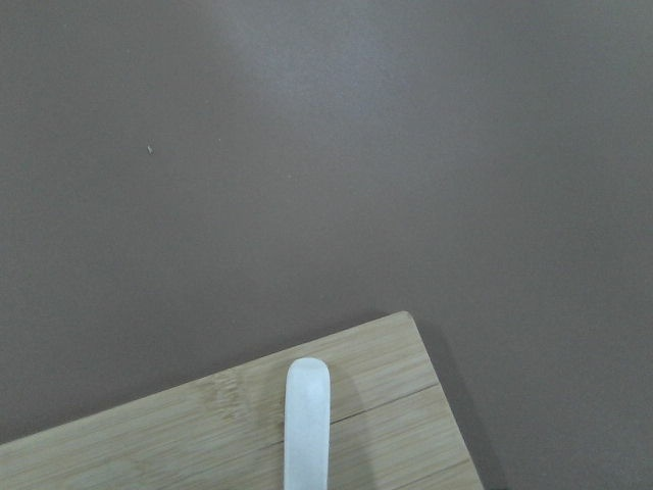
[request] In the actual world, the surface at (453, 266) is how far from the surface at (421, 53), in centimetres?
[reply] The distance is about 13.0 centimetres.
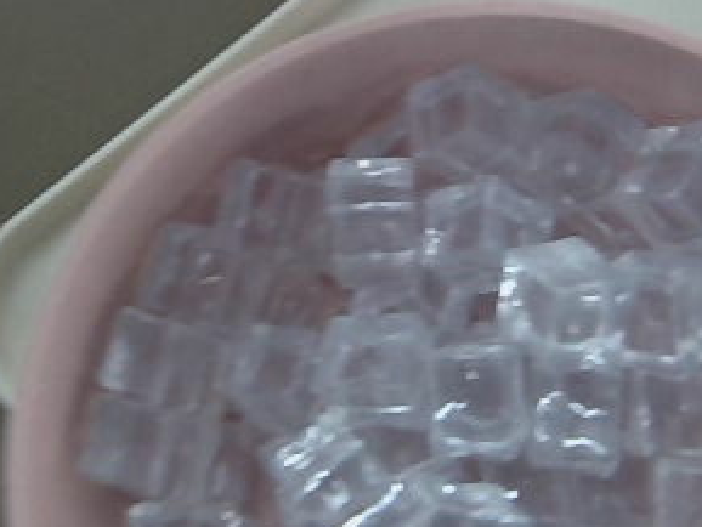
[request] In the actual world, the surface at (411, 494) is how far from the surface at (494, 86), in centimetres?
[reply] The distance is about 9.5 centimetres.
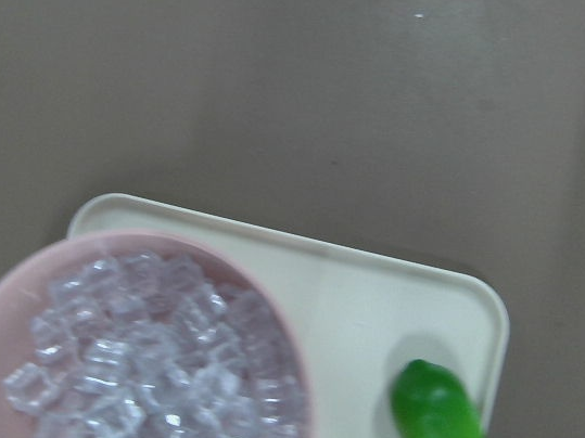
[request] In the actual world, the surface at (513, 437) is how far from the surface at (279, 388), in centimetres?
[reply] The distance is about 17.1 centimetres.
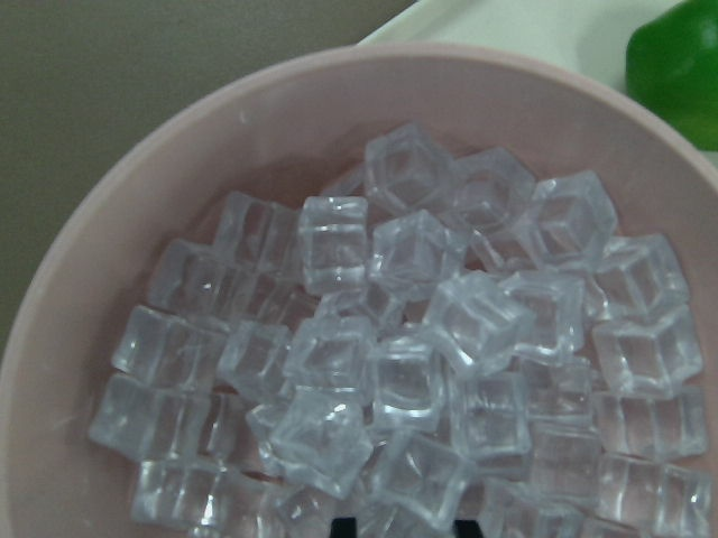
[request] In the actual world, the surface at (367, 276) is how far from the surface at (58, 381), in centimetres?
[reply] The distance is about 8.9 centimetres.
